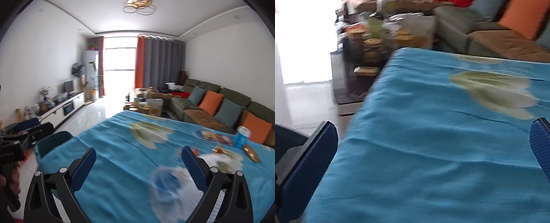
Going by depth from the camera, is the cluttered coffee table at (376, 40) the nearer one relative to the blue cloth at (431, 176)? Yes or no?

no

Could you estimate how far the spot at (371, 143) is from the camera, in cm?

27.4

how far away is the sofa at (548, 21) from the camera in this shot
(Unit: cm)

162.6

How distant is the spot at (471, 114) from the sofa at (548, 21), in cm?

179.1

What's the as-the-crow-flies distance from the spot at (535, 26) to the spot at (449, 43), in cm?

81.3

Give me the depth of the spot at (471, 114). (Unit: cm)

33.8

